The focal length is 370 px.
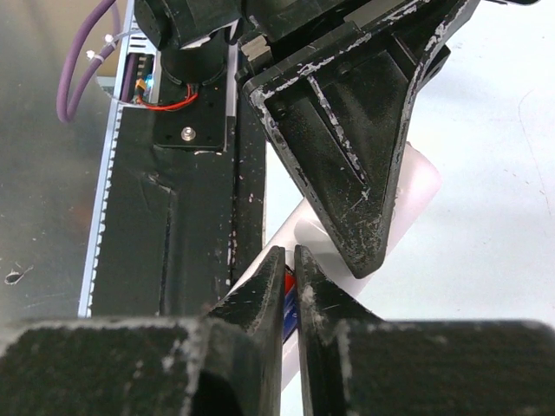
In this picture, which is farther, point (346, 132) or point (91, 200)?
point (91, 200)

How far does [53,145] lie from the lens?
37.6 cm

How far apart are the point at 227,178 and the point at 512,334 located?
1.163 feet

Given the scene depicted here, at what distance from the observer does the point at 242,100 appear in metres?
0.42

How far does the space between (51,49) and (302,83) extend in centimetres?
39.2

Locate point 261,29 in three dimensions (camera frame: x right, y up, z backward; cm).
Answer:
(-0.6, 6.7, -14.1)

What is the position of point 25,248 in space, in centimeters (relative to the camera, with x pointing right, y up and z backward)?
(-22.6, -3.6, -34.1)

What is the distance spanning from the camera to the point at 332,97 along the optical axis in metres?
0.15

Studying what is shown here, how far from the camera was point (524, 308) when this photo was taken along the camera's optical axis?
0.35m

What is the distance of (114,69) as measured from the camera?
41.3cm

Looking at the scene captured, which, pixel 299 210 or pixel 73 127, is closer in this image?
pixel 299 210

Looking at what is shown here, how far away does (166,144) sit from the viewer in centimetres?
37.9

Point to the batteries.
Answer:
(290, 299)

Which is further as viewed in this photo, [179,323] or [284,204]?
[284,204]

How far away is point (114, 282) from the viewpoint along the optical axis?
33.7 cm

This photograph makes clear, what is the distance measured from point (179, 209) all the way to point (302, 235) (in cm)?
22.7

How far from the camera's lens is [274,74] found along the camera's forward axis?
0.14 metres

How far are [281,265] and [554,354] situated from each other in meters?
0.09
